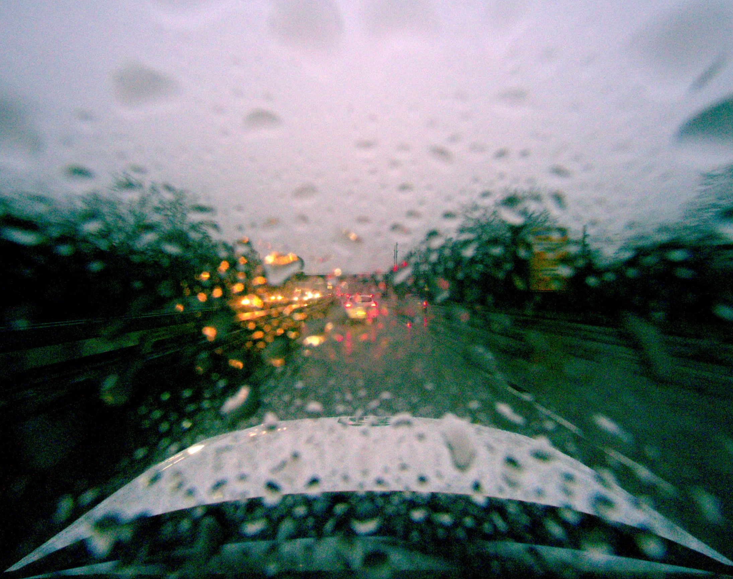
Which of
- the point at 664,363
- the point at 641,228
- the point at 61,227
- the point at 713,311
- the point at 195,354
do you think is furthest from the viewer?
the point at 61,227

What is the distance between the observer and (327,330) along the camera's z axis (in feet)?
164

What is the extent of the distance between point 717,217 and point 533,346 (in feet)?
36.9

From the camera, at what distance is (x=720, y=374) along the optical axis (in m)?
5.93

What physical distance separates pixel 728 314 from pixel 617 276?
6.30 m

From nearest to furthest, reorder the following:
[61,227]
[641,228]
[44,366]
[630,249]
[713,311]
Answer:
1. [44,366]
2. [713,311]
3. [630,249]
4. [641,228]
5. [61,227]

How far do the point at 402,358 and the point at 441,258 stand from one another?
44.0m

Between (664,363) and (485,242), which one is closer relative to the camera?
(664,363)

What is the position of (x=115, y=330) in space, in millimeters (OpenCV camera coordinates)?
(-2930, 474, 3720)

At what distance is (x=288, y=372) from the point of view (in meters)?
6.43

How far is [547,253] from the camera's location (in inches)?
854

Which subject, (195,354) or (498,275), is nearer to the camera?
(195,354)

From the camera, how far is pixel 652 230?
19025mm

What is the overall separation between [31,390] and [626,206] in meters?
25.7

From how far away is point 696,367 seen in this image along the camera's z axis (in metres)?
6.39

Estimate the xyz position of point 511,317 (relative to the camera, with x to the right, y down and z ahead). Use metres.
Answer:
(9.82, 1.87, 22.27)

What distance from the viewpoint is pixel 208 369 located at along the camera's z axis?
605cm

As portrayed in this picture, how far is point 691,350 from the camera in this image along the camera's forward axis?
829 cm

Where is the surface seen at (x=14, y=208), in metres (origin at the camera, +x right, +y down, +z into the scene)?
(-23.16, -5.23, 20.92)

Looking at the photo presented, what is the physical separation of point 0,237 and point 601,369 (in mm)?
36515

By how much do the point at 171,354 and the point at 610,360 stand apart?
78.0ft

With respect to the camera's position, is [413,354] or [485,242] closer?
[413,354]

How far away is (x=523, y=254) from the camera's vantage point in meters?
22.1
